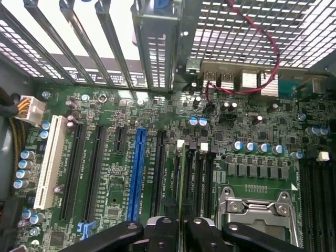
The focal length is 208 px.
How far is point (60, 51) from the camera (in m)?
0.161
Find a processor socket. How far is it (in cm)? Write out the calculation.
Pixel: (257, 210)
Edge pixels: (218, 202), (296, 219)
Size in the image = √((296 - 218)² + (219 - 202)²) = 80 px
Real size ≈ 7.4 cm
Distance from the camera = focal length · real size / size in the image = 208 · 7.4 / 80 = 19.2 cm
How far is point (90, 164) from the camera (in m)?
0.203
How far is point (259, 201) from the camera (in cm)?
19.5
